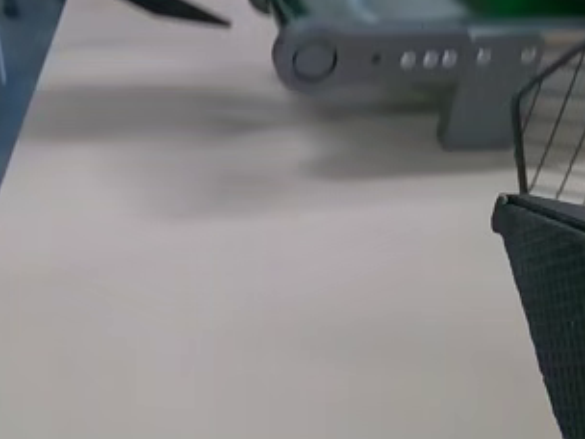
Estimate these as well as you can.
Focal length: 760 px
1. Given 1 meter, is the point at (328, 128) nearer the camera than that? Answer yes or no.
yes
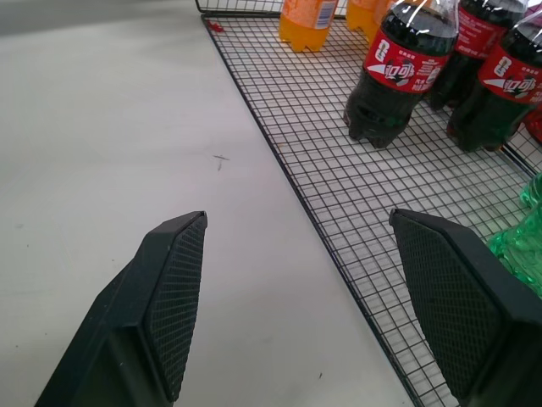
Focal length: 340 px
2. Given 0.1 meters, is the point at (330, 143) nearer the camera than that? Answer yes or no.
no
